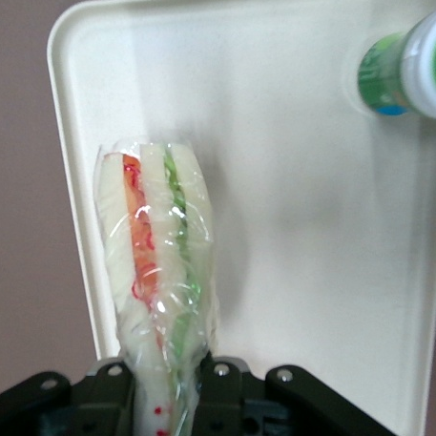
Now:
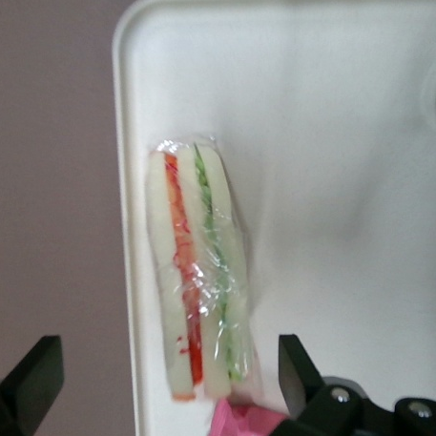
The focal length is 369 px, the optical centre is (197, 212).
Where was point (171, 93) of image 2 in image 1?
[107, 94]
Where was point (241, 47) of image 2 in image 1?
[168, 46]
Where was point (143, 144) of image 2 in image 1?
[88, 145]
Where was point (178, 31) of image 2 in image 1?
[108, 35]
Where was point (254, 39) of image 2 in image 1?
[179, 38]
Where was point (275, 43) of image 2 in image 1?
[199, 40]
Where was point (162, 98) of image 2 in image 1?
[99, 100]
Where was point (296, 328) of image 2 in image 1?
[248, 308]
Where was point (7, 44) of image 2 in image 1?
out of view
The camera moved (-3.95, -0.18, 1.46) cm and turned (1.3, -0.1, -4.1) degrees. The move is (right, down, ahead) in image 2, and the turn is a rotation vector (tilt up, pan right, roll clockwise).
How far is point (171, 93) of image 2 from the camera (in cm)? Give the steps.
Match in image 1: (107, 94)
Lens distortion: small
Without the rotation = (107, 94) rotated by (-1.3, 0.1, 4.1) degrees = (117, 97)
Shift in x = 117 - 171 = -54 px
Pixels from centre = 117 - 197 = -80 px
Depth = (focal length · move right - pixels from centre · move ahead) / shift = (369 · (-3.95) - (-80) · 1.46) / (-54) = (-1457.55 - (-116.8)) / (-54) = -1340.75 / (-54) = 24.8 cm
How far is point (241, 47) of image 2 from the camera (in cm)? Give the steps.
Match in image 1: (168, 46)
Lens distortion: small
Without the rotation = (168, 46) rotated by (-1.3, 0.1, 4.1) degrees = (180, 54)
Shift in x = 180 - 241 = -61 px
Pixels from centre = 180 - 197 = -17 px
Depth = (focal length · move right - pixels from centre · move ahead) / shift = (369 · (-3.95) - (-17) · 1.46) / (-61) = (-1457.55 - (-24.82)) / (-61) = -1432.73 / (-61) = 23.5 cm
